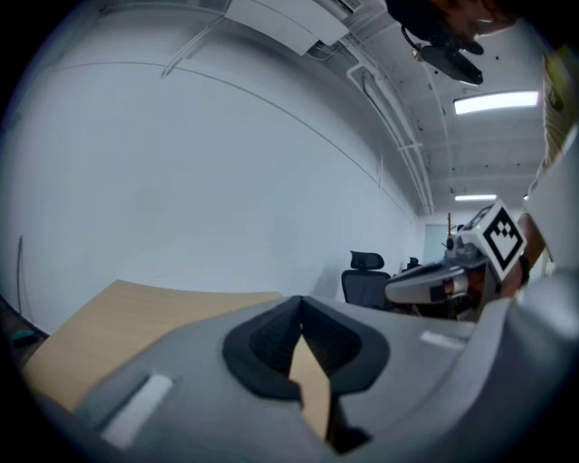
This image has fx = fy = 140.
How far from point (221, 261) is the chair at (365, 271)? I need it in centimeters. Tell me briefly. Answer: I get 103.7 cm.
How far away does point (168, 219) sit from the point where this was shot? I need it in centimeters. Tell me briefly. Answer: About 54.2 cm.
What's the camera's distance to the chair at (365, 271)? I need it in centimeters. Tell me briefly. Answer: About 99.5 cm from the camera.
Which one is less deep in the scene, point (221, 261) or point (330, 251)? Tell me briefly. Answer: The closer one is point (221, 261).
Point (208, 239) or point (408, 186): which one is farther away from the camera? Tell me briefly. Answer: Point (408, 186) is further.
Does point (243, 175) sit beyond the 50 cm mark from the camera? Answer yes or no. Answer: Yes.
